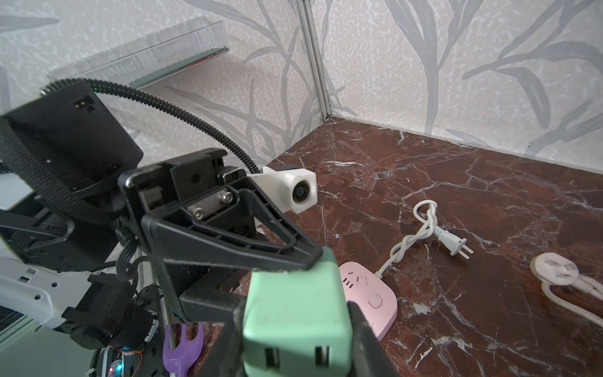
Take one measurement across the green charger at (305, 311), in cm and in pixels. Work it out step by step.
Real size ~ 3.7 cm
Edge pixels: (245, 311), (348, 311)
Apparent size = 348 - 245 = 103 px
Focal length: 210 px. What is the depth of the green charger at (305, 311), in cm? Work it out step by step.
Depth = focal length * real size / apparent size = 210 * 3.7 / 103 = 7.5 cm
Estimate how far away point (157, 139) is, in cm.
58.9
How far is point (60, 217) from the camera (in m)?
0.155
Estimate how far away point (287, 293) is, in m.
0.083
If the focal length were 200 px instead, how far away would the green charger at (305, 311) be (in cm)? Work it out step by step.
Depth = focal length * real size / apparent size = 200 * 3.7 / 103 = 7.2 cm
